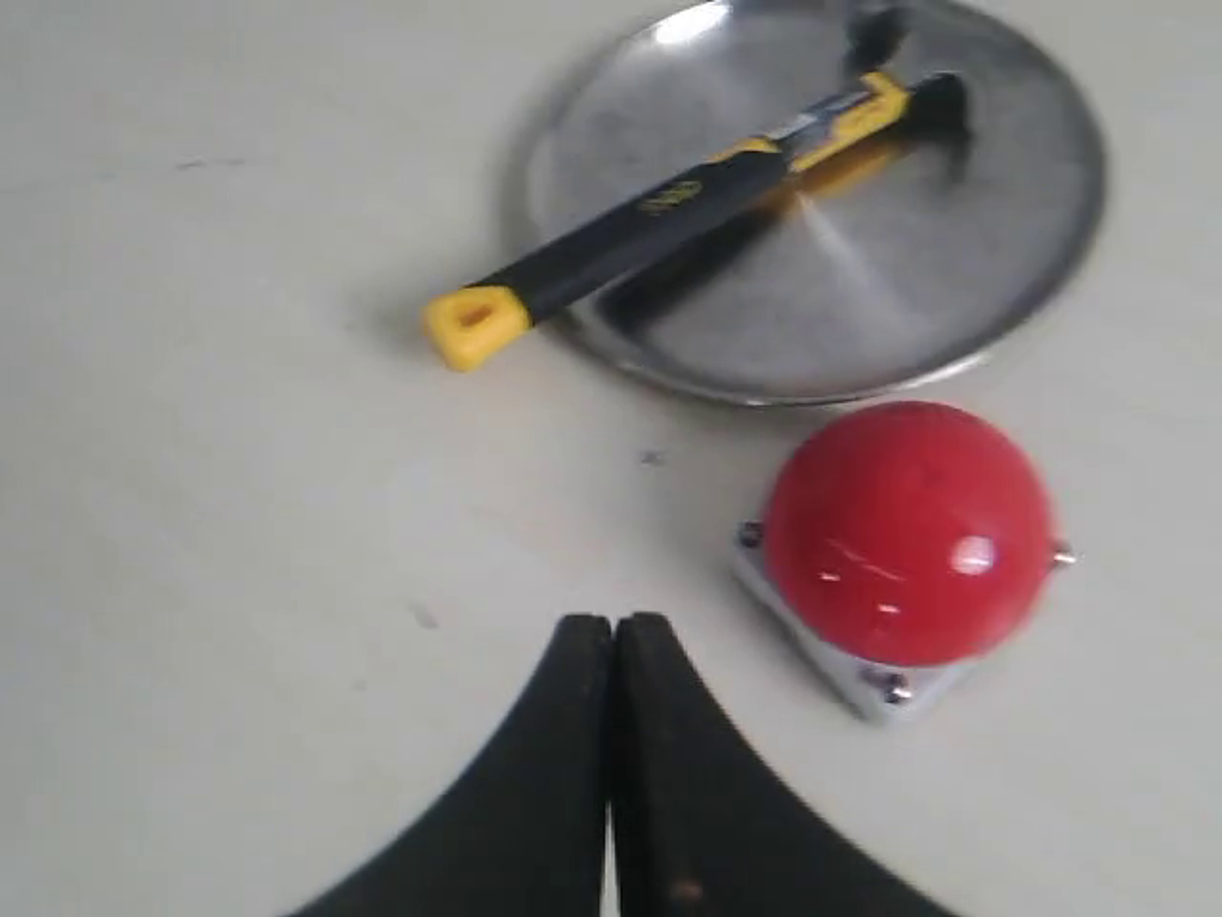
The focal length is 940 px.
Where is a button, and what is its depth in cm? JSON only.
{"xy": [911, 526], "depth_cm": 25.7}
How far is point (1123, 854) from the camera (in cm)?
28.6
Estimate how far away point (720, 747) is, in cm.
8.5
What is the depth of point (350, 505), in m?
0.387
